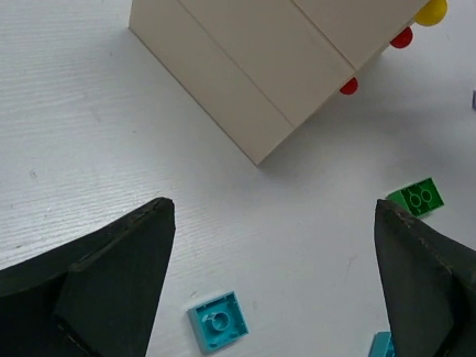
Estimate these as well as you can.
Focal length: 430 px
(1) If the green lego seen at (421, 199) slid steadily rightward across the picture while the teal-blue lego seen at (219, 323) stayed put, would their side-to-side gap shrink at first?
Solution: no
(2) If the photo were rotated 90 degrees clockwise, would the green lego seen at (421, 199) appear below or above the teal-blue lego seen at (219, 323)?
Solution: below
